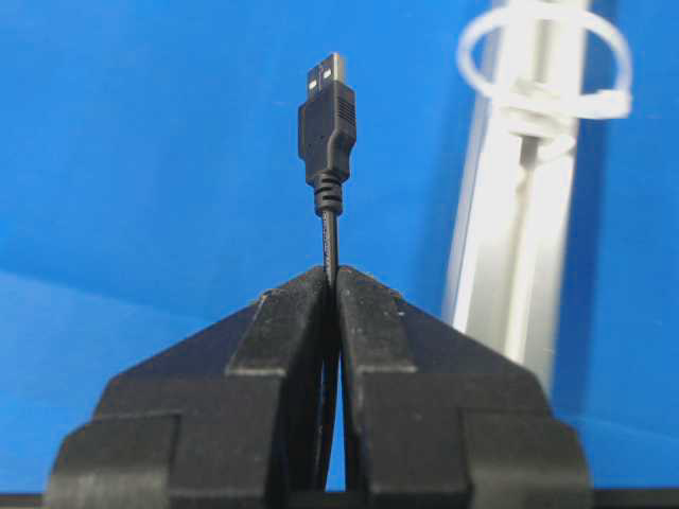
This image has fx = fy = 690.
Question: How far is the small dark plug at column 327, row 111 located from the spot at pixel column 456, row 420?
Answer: 4.4 in

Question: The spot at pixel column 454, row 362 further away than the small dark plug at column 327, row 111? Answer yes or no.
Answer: no

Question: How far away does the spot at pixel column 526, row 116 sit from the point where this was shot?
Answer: 8.9 in

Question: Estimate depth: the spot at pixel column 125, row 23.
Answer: 10.4 in

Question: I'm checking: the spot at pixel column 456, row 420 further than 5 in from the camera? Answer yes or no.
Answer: no

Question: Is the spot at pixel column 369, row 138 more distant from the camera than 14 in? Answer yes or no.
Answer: no

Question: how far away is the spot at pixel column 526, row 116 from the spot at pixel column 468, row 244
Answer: 1.9 in

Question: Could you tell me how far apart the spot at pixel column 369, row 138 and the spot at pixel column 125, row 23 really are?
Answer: 4.1 in

